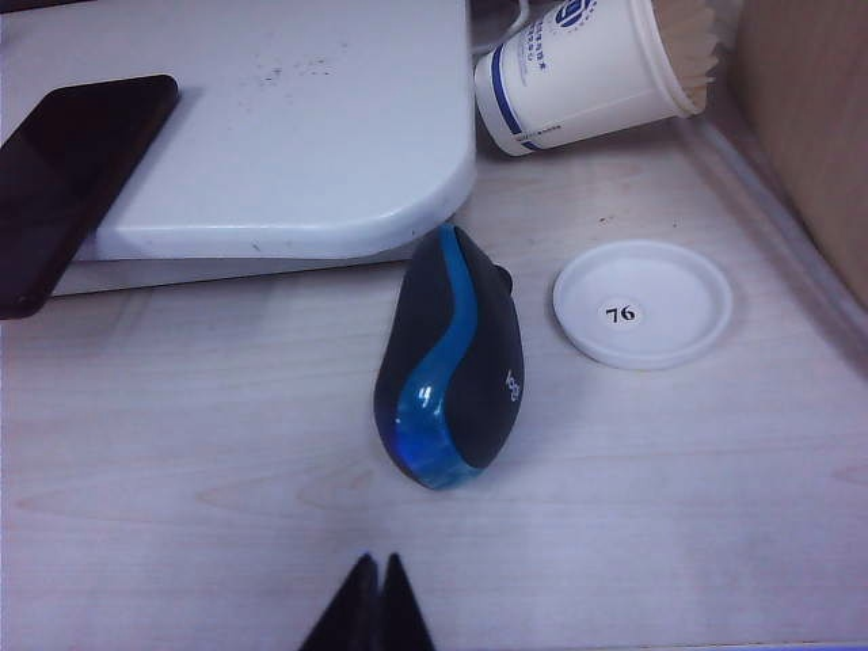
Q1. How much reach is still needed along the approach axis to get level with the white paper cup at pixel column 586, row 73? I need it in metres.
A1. That'd be 0.226 metres.

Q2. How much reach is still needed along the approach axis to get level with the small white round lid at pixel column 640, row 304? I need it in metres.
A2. That'd be 0.158 metres.

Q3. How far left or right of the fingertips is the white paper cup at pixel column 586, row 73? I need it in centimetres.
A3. That's 6.7 centimetres to the right.

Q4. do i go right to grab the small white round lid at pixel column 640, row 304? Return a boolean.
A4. True

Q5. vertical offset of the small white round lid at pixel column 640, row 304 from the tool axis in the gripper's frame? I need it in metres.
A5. Shift 0.043 metres down.

